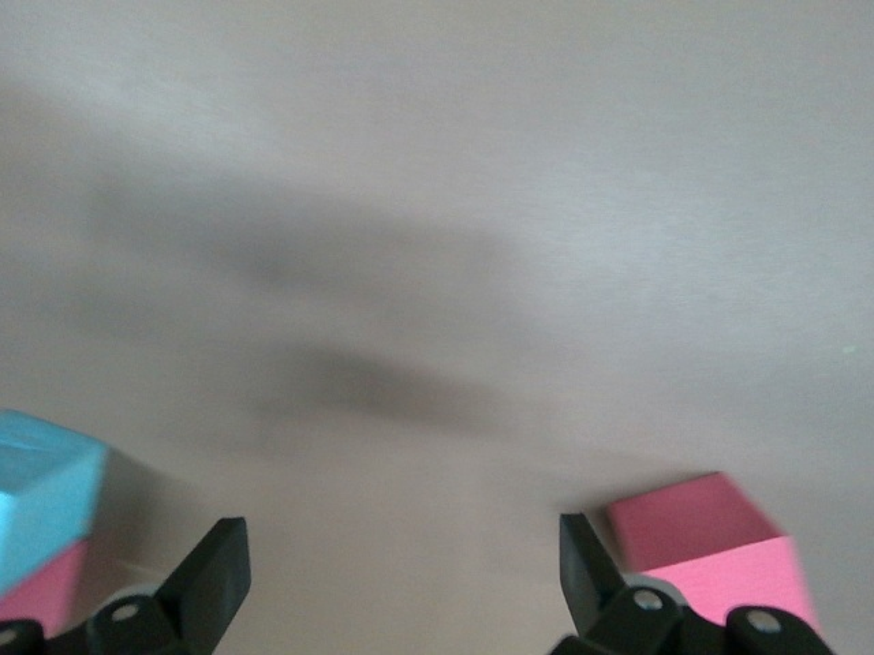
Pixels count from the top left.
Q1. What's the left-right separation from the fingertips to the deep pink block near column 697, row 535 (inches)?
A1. From here, 4.9 in to the right.

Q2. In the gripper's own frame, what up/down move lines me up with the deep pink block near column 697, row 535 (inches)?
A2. Shift 1.5 in down.

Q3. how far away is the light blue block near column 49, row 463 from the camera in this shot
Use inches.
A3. Maybe 10.4 in.

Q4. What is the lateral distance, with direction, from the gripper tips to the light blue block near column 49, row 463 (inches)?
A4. 7.3 in to the left, more or less.

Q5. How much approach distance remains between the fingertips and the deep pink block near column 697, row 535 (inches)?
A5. 2.5 in from the fingertips.

